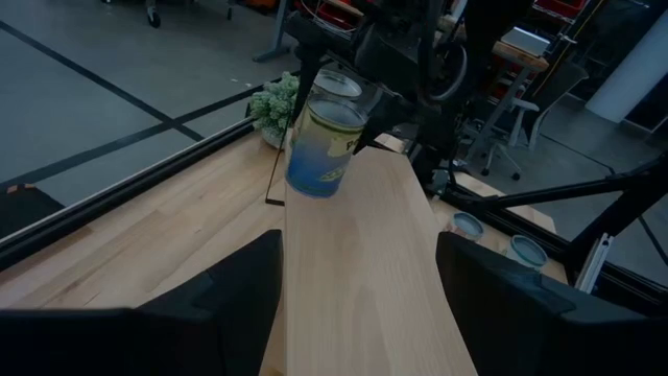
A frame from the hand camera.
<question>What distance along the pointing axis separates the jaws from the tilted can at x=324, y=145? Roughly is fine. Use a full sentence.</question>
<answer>The axial distance from the jaws to the tilted can at x=324, y=145 is 10 inches.</answer>
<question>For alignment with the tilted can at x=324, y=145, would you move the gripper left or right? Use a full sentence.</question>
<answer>The tilted can at x=324, y=145 is positioned to the gripper's left.</answer>
